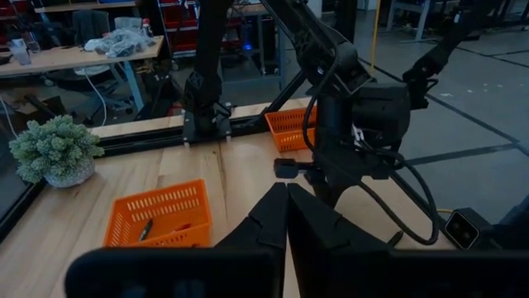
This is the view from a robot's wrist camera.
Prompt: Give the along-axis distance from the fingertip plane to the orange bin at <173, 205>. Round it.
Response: About 33cm along the axis.

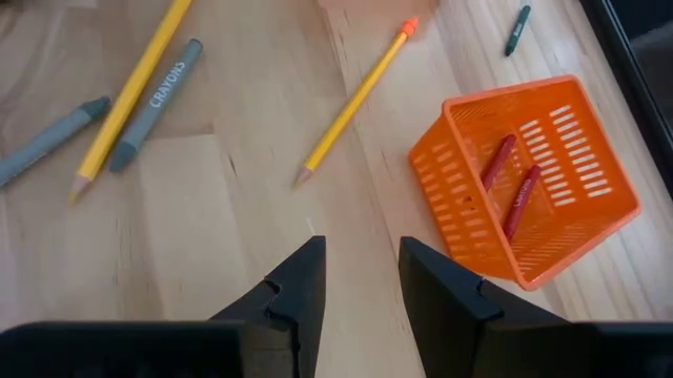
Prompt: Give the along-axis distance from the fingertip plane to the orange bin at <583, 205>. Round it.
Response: About 15cm along the axis.

